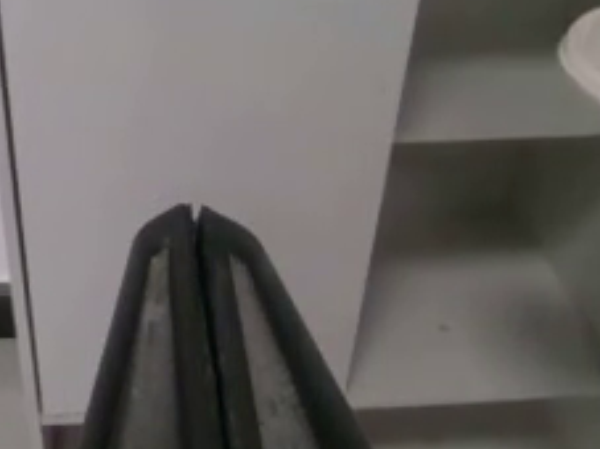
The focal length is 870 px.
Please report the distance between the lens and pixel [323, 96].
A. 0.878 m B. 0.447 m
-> B
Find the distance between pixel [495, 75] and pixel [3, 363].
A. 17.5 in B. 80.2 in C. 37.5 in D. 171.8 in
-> A
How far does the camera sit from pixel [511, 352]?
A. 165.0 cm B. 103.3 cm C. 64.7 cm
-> C
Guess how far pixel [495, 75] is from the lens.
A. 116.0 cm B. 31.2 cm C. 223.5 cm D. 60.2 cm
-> D
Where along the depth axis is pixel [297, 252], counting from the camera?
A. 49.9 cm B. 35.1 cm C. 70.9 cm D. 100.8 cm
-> A
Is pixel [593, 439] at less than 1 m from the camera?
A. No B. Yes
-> B
